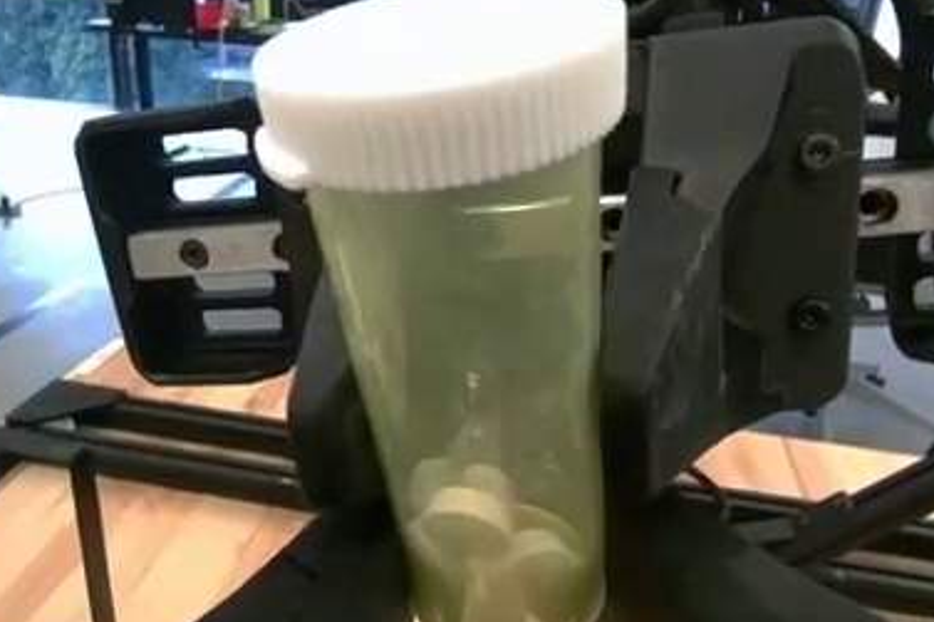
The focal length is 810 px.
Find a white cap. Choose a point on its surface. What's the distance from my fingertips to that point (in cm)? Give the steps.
Where the fingertips would meet: pixel (483, 488), depth ≈ 11.0 cm
White cap: pixel (442, 87), depth ≈ 5.5 cm
Forward = object depth − fingertip depth = 5.5 − 11.0 = -5.5 cm
Right of the fingertips ≈ -0.8 cm
Down from the fingertips ≈ -3.7 cm
Straight-line distance = √(forward² + right² + down²) = √((-5.5)² + (-0.8)² + (-3.7)²) = 6.7 cm
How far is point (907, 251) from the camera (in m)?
0.142
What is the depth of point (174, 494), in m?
0.532
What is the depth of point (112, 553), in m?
0.478
